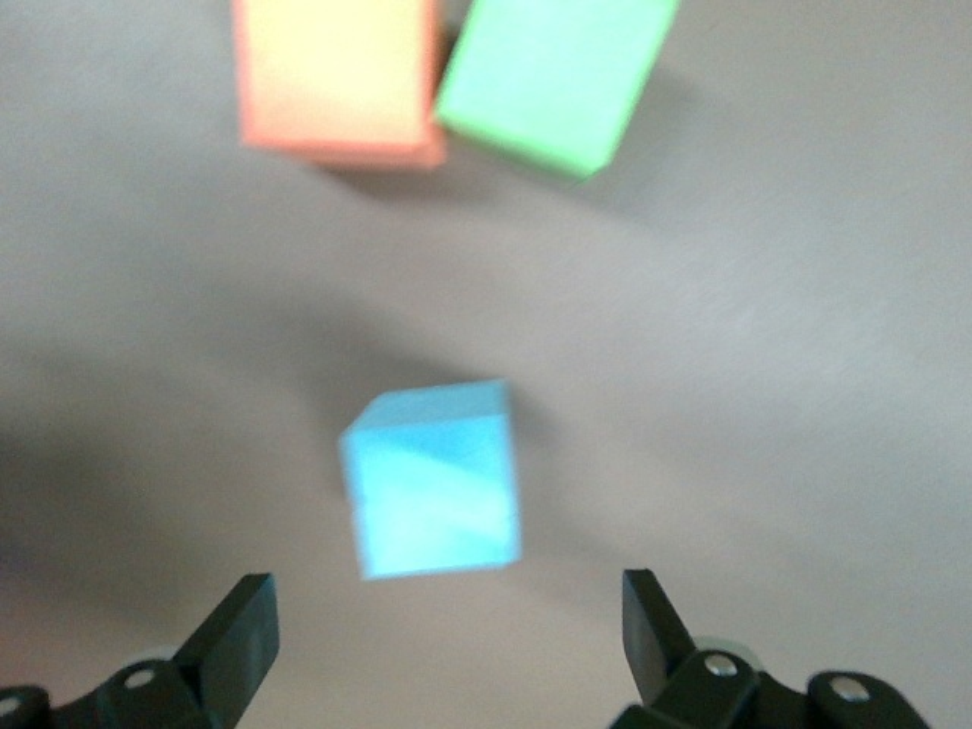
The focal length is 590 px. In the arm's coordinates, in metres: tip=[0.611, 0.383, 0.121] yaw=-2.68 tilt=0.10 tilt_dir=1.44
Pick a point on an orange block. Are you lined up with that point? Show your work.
Orange block: at (336, 75)
Where the gripper would land: (464, 514)
Gap right in the image ≈ -0.041 m
Gap up in the image ≈ 0.148 m
Image right, in the arm's axes = (cos(yaw), sin(yaw)) = (cos(-2.68), sin(-2.68)) = (-0.895, -0.445)
Image up, in the arm's axes = (-sin(yaw), cos(yaw)) = (0.445, -0.895)
Move = gap right · image right + gap up · image up = -0.041 · (-0.895, -0.445) + 0.148 · (0.445, -0.895) = (0.103, -0.114) m
Target = tip + move = (0.611, 0.383) + (0.103, -0.114) = (0.714, 0.269) m
Distance to move = √(0.103² + (-0.114)²) = 0.154 m
Lined up (within 0.02 m)? 0.154 ≥ 0.02, so no
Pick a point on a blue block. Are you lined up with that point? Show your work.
Blue block: at (427, 454)
Where the gripper would land: (464, 514)
Gap right in the image ≈ -0.012 m
Gap up in the image ≈ 0.021 m
Image right, in the arm's axes = (cos(yaw), sin(yaw)) = (cos(-2.68), sin(-2.68)) = (-0.895, -0.445)
Image up, in the arm's axes = (-sin(yaw), cos(yaw)) = (0.445, -0.895)
Move = gap right · image right + gap up · image up = -0.012 · (-0.895, -0.445) + 0.021 · (0.445, -0.895) = (0.020, -0.013) m
Target = tip + move = (0.611, 0.383) + (0.020, -0.013) = (0.631, 0.370) m
Distance to move = √(0.020² + (-0.013)²) = 0.024 m
Lined up (within 0.02 m)? 0.024 ≥ 0.02, so no
